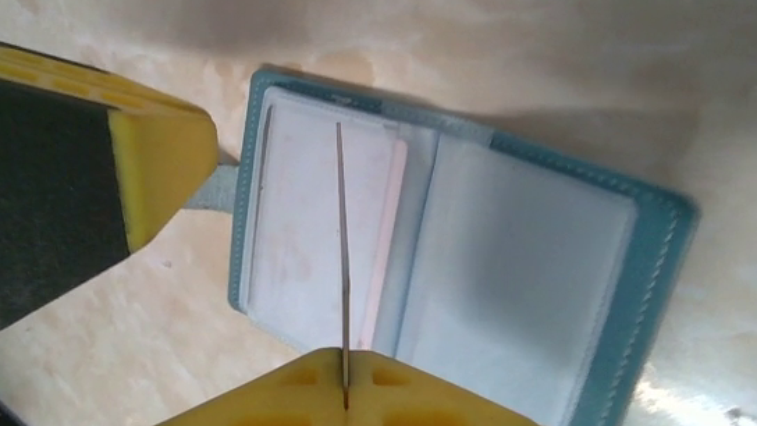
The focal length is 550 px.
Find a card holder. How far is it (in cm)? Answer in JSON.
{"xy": [514, 263], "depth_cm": 16.4}
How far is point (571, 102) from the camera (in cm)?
15.5
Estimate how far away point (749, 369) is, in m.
0.141
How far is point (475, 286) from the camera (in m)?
0.172
